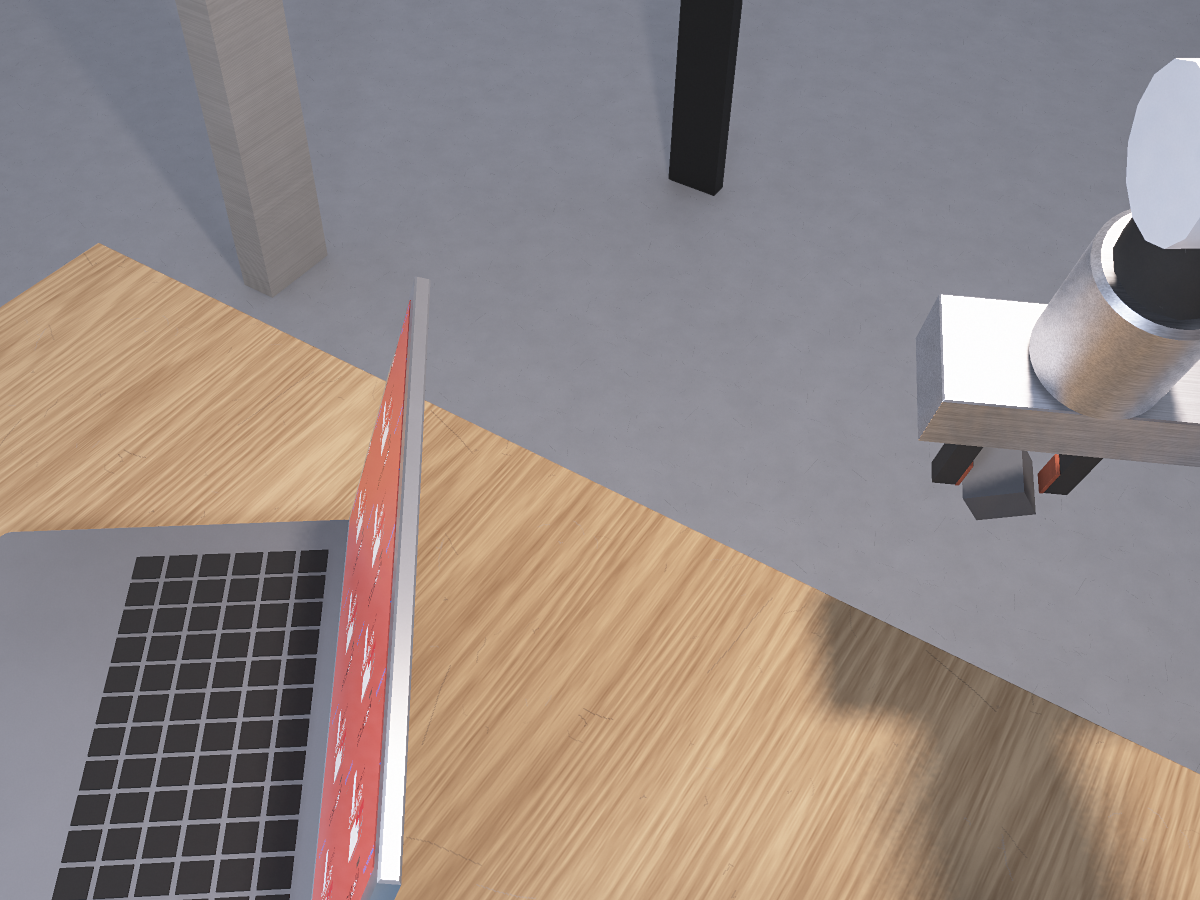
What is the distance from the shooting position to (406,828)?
0.62 meters

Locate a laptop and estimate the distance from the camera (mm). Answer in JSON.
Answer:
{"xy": [218, 692], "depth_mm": 657}

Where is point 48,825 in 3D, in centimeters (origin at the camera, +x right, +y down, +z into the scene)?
(-27.1, 18.5, 60.4)

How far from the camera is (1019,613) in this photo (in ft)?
6.04

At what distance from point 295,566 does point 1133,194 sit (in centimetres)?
48.7

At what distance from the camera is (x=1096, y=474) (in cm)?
204.0

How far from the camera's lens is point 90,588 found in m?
0.70

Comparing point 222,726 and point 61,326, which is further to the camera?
point 61,326

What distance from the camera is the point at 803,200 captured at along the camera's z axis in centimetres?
256.2

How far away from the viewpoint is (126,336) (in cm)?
87.1

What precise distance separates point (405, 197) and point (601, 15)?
0.89 m

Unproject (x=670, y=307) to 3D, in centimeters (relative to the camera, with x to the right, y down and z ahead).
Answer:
(13.3, -26.9, 231.6)

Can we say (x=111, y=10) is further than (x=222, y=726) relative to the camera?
Yes

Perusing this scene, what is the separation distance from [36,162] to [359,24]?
2.836 feet

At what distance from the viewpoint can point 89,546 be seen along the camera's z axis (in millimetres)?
725

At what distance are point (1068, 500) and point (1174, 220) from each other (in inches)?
66.50

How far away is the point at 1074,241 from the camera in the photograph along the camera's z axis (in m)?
2.48
